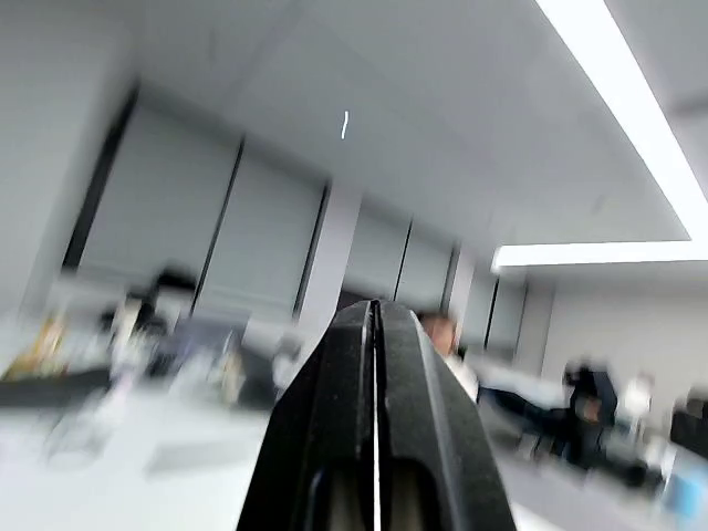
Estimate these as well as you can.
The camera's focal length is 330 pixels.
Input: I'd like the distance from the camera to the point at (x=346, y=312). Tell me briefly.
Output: The scene depth at the point at (x=346, y=312) is 8.4 cm.
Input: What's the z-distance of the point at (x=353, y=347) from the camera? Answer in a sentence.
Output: By my estimate, the point at (x=353, y=347) is 7.1 cm from the camera.
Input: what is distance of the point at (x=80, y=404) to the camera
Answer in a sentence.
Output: The camera is separated from the point at (x=80, y=404) by 76.1 cm.
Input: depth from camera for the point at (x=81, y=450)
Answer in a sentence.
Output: In camera coordinates, the point at (x=81, y=450) has a depth of 66.6 cm.
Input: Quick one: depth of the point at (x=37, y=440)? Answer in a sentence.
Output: The distance between the lens and the point at (x=37, y=440) is 65.7 cm.
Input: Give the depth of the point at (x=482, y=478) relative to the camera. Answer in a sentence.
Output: The range from the camera to the point at (x=482, y=478) is 5.2 cm.
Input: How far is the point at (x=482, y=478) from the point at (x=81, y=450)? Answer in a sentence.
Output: From the point at (x=482, y=478) to the point at (x=81, y=450) it is 89.9 cm.
